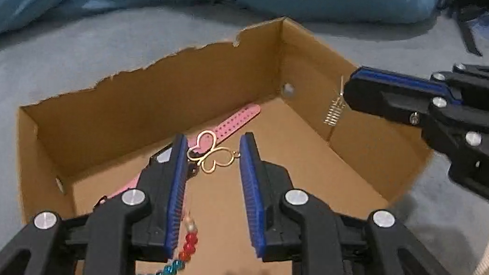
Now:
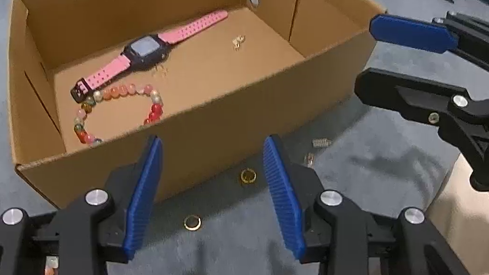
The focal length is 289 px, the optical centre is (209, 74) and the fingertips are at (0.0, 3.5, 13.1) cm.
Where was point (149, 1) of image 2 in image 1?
[175, 104]
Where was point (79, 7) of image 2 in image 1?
[96, 118]
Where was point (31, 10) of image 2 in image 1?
[40, 124]
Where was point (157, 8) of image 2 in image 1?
[183, 110]
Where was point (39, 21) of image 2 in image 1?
[50, 133]
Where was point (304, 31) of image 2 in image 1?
[346, 134]
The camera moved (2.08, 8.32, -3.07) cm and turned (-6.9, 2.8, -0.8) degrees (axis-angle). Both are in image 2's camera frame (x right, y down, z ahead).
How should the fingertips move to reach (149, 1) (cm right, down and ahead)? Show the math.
Match in image 1: (175, 104)
Lens distortion: small
Without the rotation = (175, 104) rotated by (6.9, -2.8, 0.8) degrees = (161, 69)
Parallax in y = 69 − 1 = 68 px
Pixels from centre = 69 − 74 = -5 px
Depth = (focal length × move down − pixels from centre × move ahead) / parallax = (289 × 8.32 − (-5) × (-3.07)) / 68 = (2404.48 − 15.35) / 68 = 2389.13 / 68 = 35.1 cm
Right of the camera ≈ -7.5 cm
Down from the camera ≈ -9.2 cm
From the fingertips = (right, down, depth) − fingertips = (-7.5, -9.2, 35.1) − (0.0, 3.5, 13.1) = (-7.5, -12.7, 22.0) cm
If I closed now, would that point be between the fingertips? no
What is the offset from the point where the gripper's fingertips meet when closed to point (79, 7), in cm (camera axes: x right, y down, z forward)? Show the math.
Match in image 1: (96, 118)
Lens distortion: too large to triangulate
Depth ≈ 29.5 cm
Right of the camera ≈ -14.6 cm
Down from the camera ≈ -7.5 cm
From the fingertips = (right, down, depth) − fingertips = (-14.6, -7.5, 29.5) − (0.0, 3.5, 13.1) = (-14.6, -11.0, 16.4) cm
If I closed now, would that point be between the fingertips? no
